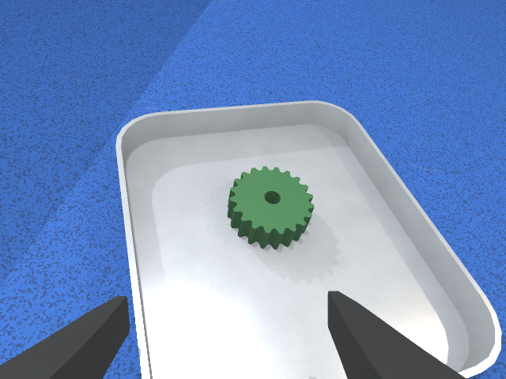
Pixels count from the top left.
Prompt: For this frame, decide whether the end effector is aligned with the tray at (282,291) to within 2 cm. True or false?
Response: false

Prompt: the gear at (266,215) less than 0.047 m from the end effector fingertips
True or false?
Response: false

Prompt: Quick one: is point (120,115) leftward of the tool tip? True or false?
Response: true

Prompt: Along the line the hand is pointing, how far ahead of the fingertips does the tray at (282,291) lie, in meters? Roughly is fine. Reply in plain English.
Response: Looking down the gripper's axis, the fingertips are behind the tray at (282,291) by 0.07 m.

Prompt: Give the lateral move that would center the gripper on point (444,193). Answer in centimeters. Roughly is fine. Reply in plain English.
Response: Measured left/right from the fingertips, point (444,193) sits 17 cm to the right.

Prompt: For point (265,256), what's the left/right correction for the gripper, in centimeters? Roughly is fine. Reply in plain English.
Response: With respect to the gripper tips, the lateral displacement of point (265,256) is 2 cm to the right.

